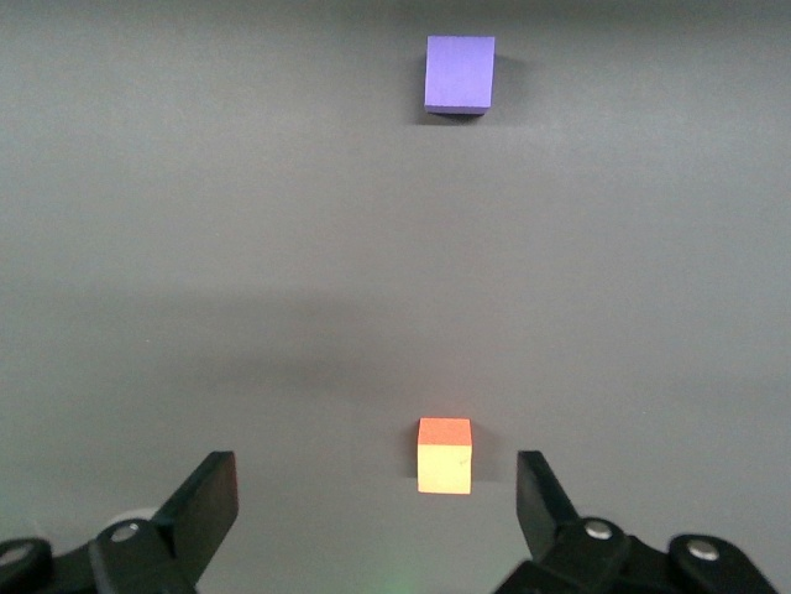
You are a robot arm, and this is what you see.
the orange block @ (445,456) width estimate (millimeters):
63
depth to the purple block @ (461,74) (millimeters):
439
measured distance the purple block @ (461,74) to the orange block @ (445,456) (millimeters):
399
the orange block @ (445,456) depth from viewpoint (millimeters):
543
